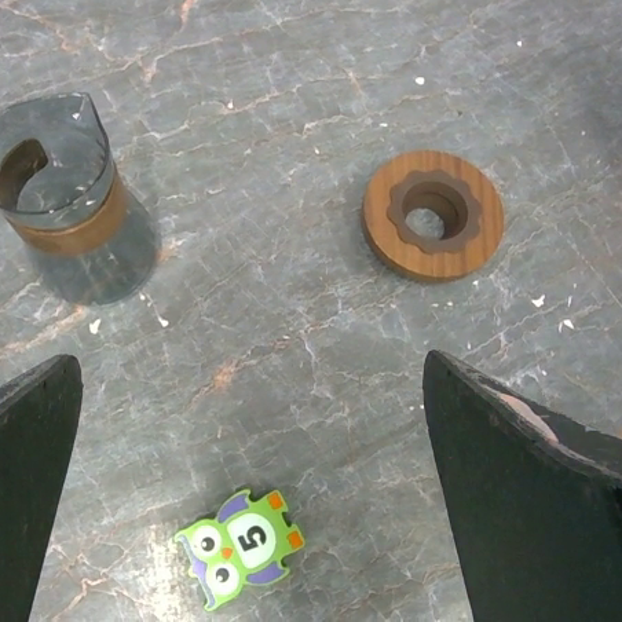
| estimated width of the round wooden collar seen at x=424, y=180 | 9.9 centimetres |
